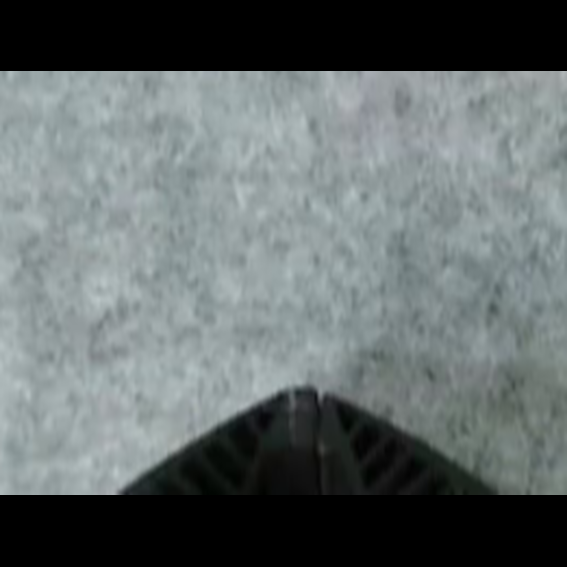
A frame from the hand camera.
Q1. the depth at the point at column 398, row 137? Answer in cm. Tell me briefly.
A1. Its depth is about 15.1 centimeters.

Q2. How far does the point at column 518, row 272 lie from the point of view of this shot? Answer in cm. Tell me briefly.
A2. Its depth is about 14.8 centimeters.

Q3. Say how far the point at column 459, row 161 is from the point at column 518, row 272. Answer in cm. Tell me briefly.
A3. approx 1.9 centimeters

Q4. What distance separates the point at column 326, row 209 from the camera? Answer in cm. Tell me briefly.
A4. The depth is 15.2 centimeters.

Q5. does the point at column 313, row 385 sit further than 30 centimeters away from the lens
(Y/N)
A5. N

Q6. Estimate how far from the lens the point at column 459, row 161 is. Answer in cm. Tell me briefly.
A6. 14.9 centimeters, roughly.

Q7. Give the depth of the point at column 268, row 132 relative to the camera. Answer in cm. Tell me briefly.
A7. It's about 15.4 centimeters away.

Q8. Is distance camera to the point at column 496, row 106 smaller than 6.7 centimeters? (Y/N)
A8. N

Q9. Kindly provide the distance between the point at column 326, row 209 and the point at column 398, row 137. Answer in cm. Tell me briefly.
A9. Just about 1.6 centimeters.

